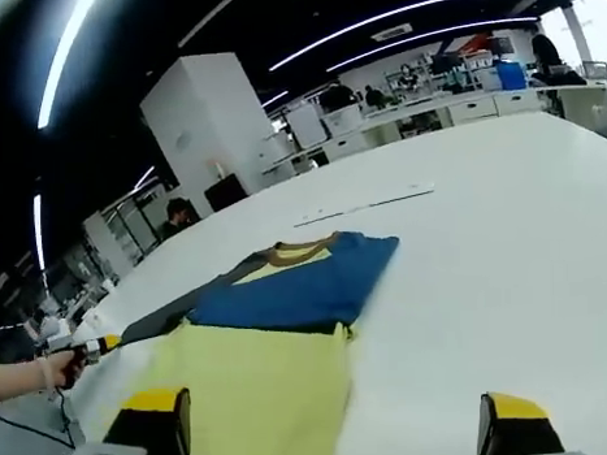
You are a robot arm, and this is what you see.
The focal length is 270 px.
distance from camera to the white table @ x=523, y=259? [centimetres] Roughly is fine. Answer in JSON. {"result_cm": 19}
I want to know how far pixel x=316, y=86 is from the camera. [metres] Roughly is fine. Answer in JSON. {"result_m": 5.60}
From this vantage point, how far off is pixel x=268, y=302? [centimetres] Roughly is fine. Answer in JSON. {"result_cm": 33}
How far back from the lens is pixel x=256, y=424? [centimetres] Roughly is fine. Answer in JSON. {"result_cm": 17}
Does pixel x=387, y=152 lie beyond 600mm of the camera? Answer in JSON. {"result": true}
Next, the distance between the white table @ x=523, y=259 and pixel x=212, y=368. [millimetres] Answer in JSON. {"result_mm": 338}
